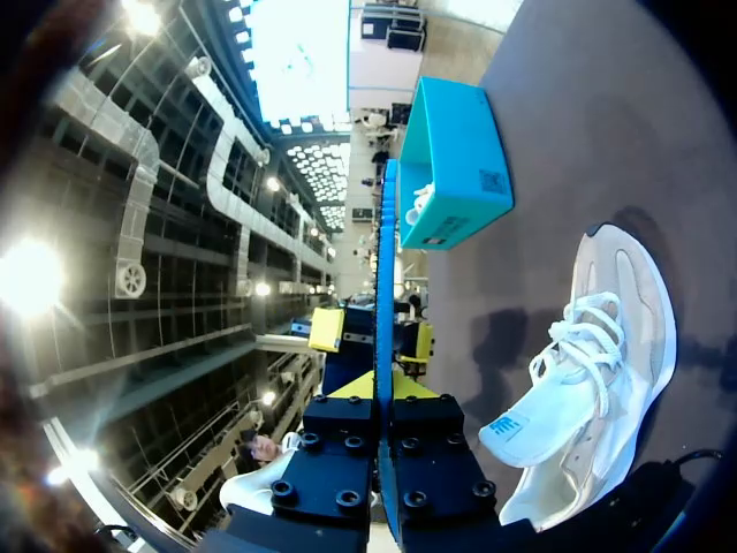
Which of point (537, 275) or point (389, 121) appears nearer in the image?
point (537, 275)

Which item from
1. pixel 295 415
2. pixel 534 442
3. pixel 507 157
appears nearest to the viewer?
pixel 534 442

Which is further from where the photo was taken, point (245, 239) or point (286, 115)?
point (245, 239)

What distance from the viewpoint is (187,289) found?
370.8 centimetres

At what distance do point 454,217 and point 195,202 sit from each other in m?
5.229

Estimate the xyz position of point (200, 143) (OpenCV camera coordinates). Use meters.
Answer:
(-3.670, -2.793, 3.185)

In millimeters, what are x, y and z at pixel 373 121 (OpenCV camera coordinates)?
(-275, -4055, 5116)

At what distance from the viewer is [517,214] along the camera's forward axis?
34.0 cm

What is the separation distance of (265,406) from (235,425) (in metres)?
1.470

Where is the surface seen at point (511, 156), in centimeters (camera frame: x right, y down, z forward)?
(21.7, -21.7, 33.1)

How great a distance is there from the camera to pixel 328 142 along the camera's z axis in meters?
5.875

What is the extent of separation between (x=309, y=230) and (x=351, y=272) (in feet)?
6.372

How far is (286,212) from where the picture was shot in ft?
22.720

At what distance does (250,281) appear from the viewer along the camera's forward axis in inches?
230.29

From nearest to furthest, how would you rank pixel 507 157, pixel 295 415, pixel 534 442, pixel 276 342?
1. pixel 534 442
2. pixel 507 157
3. pixel 276 342
4. pixel 295 415

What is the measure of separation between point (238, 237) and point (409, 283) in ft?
14.161

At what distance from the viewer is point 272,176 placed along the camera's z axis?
589.5cm

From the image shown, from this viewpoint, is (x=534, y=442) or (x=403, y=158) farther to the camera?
(x=403, y=158)

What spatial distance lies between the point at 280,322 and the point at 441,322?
6992 millimetres

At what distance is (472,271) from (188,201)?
17.041ft

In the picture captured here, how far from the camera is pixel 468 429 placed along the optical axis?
1.585 ft

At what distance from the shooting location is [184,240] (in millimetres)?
3472

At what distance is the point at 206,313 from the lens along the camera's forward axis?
171.07 inches
